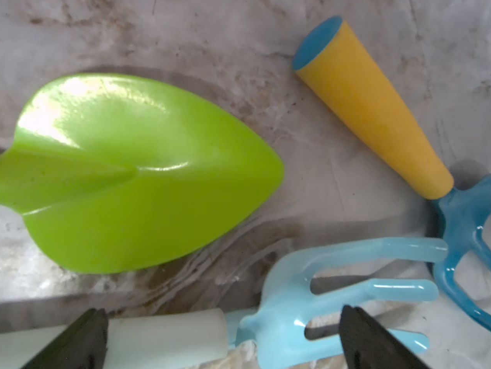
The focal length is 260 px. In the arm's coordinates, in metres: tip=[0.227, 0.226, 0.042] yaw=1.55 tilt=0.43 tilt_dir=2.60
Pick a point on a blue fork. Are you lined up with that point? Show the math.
Blue fork: pixel (463, 215)
Spot straight below the gripper: (213, 278)
Gap right in the image ~ 0.144 m
Gap up in the image ~ 0.023 m
Image right, in the arm's axes = (cos(yaw), sin(yaw)) = (cos(1.55), sin(1.55)) = (0.021, 1.000)
Image up, in the arm's axes = (-sin(yaw), cos(yaw)) = (-1.000, 0.021)
Move = gap right * image right + gap up * image up = 0.144 * (0.021, 1.000) + 0.023 * (-1.000, 0.021) = (-0.020, 0.144) m
Goal = tip + move = (0.227, 0.226) + (-0.020, 0.144) = (0.207, 0.370) m
Distance to move = sqrt((-0.020)**2 + 0.144**2) = 0.145 m
Lined up (within 0.02 m)? 0.145 >= 0.02, so no
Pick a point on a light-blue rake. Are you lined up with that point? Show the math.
Light-blue rake: pixel (294, 316)
Spot straight below the gripper: (213, 278)
Gap right in the image ~ 0.038 m
Gap up in the image ~ -0.017 m
Image right, in the arm's axes = (cos(yaw), sin(yaw)) = (cos(1.55), sin(1.55)) = (0.021, 1.000)
Image up, in the arm's axes = (-sin(yaw), cos(yaw)) = (-1.000, 0.021)
Move = gap right * image right + gap up * image up = 0.038 * (0.021, 1.000) + (-0.017) * (-1.000, 0.021) = (0.018, 0.038) m
Goal = tip + move = (0.227, 0.226) + (0.018, 0.038) = (0.245, 0.264) m
Distance to move = sqrt(0.018**2 + 0.038**2) = 0.042 m
Lined up (within 0.02 m)? 0.042 >= 0.02, so no
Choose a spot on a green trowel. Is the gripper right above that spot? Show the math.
Green trowel: pixel (121, 174)
Spot straight below the gripper: (213, 278)
Gap right in the image ~ -0.039 m
Gap up in the image ~ 0.048 m
Image right, in the arm's axes = (cos(yaw), sin(yaw)) = (cos(1.55), sin(1.55)) = (0.021, 1.000)
Image up, in the arm's axes = (-sin(yaw), cos(yaw)) = (-1.000, 0.021)
Move = gap right * image right + gap up * image up = -0.039 * (0.021, 1.000) + 0.048 * (-1.000, 0.021) = (-0.049, -0.038) m
Goal = tip + move = (0.227, 0.226) + (-0.049, -0.038) = (0.178, 0.188) m
Distance to move = sqrt((-0.049)**2 + (-0.038)**2) = 0.062 m
Lined up (within 0.02 m)? 0.062 >= 0.02, so no
